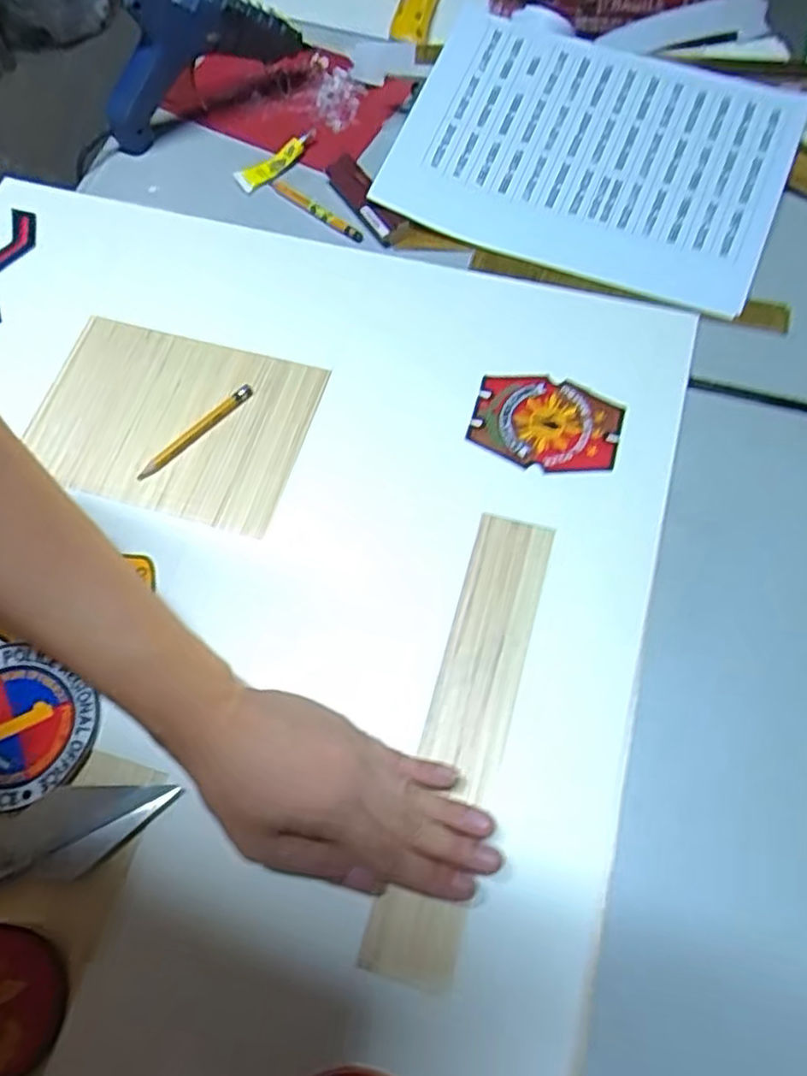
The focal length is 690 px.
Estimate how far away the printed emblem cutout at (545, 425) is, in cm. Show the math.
Endpoints: (473, 407), (619, 440)
Physical size ≈ 10.4 cm
Apparent size = sqrt((619 - 473)^2 + (440 - 407)^2) = 150 px
Distance from the camera = focal length * physical size / apparent size = 690 * 10.4 / 150 = 47.8 cm
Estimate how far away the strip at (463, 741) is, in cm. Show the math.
Endpoints: (518, 521), (402, 982)
Physical size ≈ 27.9 cm
Apparent size = sqrt((518 - 402)^2 + (982 - 521)^2) = 475 px
Distance from the camera = focal length * physical size / apparent size = 690 * 27.9 / 475 = 40.5 cm
